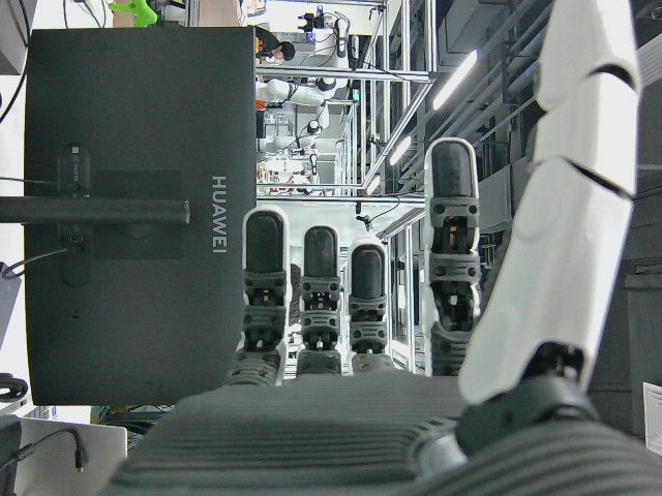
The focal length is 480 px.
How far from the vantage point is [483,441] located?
9.2cm

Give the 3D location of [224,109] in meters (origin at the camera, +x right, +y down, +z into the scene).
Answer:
(-0.148, -0.197, 0.663)

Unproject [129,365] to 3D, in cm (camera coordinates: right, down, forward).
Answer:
(-27.6, 15.6, 65.4)

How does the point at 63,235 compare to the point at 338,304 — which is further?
the point at 63,235

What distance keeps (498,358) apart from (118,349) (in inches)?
25.88

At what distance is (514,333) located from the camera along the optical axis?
9.2cm

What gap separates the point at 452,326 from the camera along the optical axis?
0.178m

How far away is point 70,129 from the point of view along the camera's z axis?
65.4cm

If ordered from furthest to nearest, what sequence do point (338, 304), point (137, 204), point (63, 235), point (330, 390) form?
point (63, 235) > point (137, 204) > point (338, 304) > point (330, 390)

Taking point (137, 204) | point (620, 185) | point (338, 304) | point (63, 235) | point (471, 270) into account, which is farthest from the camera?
point (63, 235)

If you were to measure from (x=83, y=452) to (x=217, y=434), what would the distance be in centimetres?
76.5

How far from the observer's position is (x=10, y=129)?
746 mm

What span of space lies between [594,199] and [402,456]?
0.062 meters

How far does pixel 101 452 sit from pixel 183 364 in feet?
0.731

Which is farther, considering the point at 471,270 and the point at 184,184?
the point at 184,184

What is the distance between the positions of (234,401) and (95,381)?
0.633 metres

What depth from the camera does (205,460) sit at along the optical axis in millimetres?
97

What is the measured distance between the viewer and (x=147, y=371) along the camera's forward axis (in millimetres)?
654

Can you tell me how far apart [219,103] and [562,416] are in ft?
2.153

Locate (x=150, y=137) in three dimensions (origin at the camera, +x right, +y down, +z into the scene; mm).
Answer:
(-250, -156, 659)

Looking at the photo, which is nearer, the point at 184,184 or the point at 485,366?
the point at 485,366

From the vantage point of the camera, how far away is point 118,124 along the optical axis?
2.157 ft

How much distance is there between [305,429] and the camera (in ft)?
0.343
